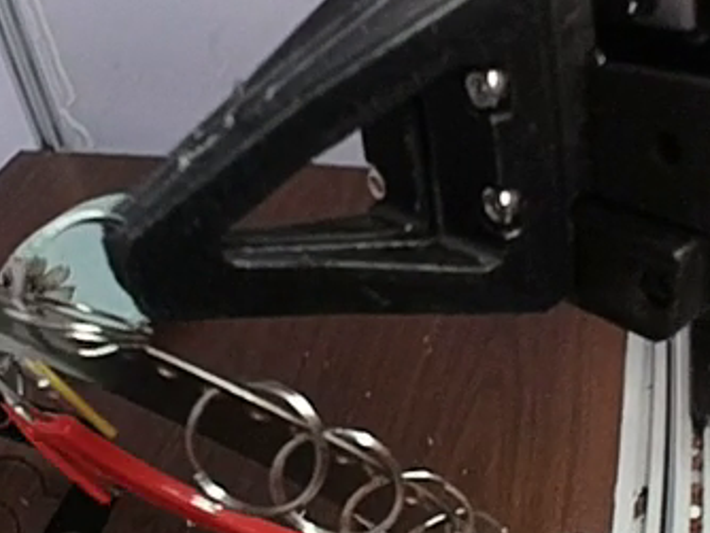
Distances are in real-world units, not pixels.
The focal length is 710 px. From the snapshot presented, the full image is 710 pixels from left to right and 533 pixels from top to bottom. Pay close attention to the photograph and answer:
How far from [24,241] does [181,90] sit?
0.807ft

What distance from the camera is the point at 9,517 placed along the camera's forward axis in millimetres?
408

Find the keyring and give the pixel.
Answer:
(154, 480)

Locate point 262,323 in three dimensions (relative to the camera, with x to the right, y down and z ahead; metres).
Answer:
(-0.070, 0.044, 0.541)

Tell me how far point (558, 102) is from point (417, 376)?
0.389 meters

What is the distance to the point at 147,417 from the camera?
483 millimetres

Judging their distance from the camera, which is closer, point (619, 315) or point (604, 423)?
point (619, 315)

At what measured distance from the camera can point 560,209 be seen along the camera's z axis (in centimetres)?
12.0

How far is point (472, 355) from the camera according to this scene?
0.494m

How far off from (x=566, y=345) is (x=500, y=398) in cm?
6.6

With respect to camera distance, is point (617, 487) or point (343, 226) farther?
point (617, 487)

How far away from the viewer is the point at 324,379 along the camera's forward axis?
1.620 ft

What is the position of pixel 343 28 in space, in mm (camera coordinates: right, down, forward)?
(-2, -39, 112)

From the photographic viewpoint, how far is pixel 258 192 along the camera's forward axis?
105 millimetres

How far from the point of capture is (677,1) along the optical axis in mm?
101

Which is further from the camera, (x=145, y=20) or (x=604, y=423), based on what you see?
(x=145, y=20)

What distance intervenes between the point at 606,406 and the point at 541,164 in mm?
372

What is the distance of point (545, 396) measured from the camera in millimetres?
458
